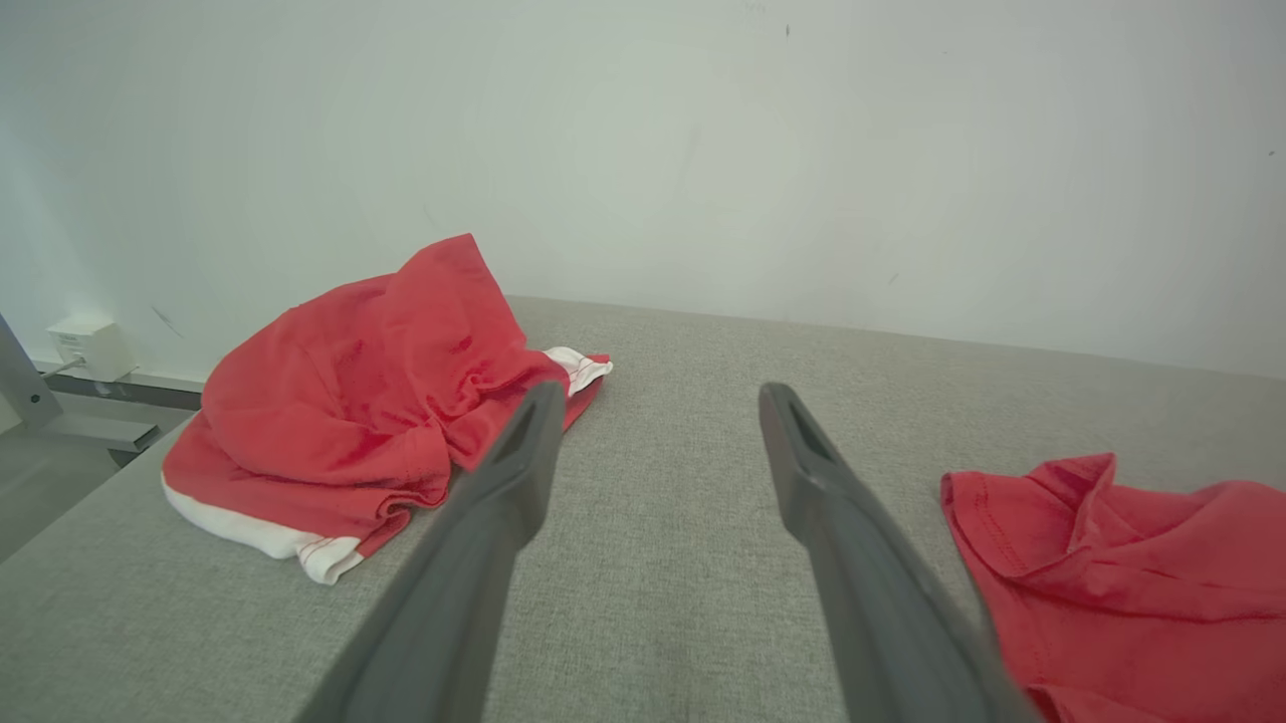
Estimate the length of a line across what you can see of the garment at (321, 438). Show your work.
True size: about 20.8 cm
Edge pixels: (195, 523), (510, 313)
Size in pixels = sqrt((510 - 195)^2 + (523 - 313)^2) = 379 px
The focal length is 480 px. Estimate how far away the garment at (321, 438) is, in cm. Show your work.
Distance = focal length * true size / size in pixels = 480 * 20.8 / 379 = 26.3 cm
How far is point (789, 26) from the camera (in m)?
0.48
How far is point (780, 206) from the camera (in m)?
0.56
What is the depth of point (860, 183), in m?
0.54
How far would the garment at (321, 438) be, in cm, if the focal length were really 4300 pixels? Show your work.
Distance = focal length * true size / size in pixels = 4300 * 20.8 / 379 = 236.0 cm
